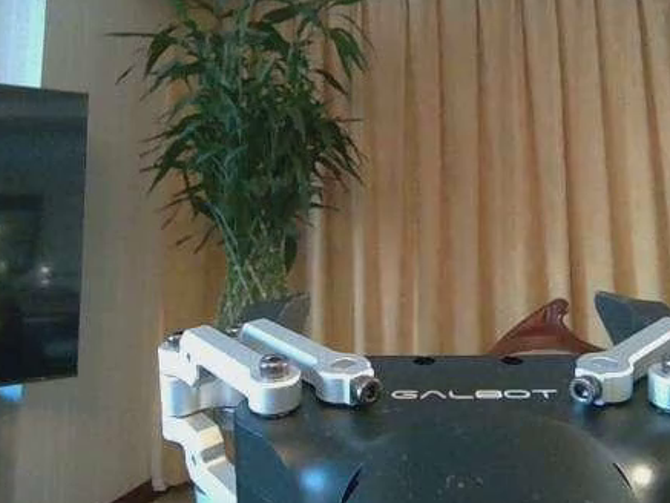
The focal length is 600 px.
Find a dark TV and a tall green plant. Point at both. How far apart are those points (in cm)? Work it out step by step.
Dark TV: pixel (8, 144), depth ≈ 190.3 cm
Tall green plant: pixel (253, 141), depth ≈ 200.0 cm
Offset across the image ≈ 76.0 cm
Depth offset = 200.0 − 190.3 = 9.7 cm
Straight-line distance = √(offset across the image² + depth offset²) = √(76.0² + 9.7²) = 76.6 cm
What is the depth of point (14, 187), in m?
1.898
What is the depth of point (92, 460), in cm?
232.5
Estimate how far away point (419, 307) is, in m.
2.601
